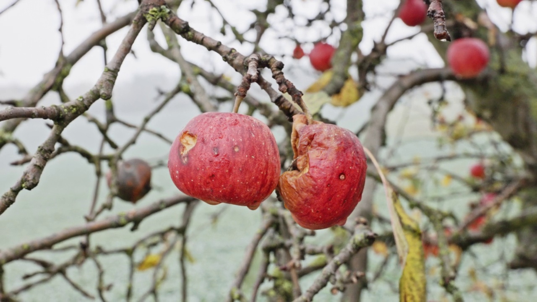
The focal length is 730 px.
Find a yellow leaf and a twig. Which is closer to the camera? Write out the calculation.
Yellow leaf: at (412, 258), depth ≈ 51.9 cm
Twig: at (249, 256), depth ≈ 57.6 cm
Depths: 51.9 < 57.6
Closer to the camera: yellow leaf
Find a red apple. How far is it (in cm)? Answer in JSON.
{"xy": [322, 175], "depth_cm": 41.9}
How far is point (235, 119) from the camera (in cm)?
41.6
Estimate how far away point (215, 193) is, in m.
0.411
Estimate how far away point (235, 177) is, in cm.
41.0
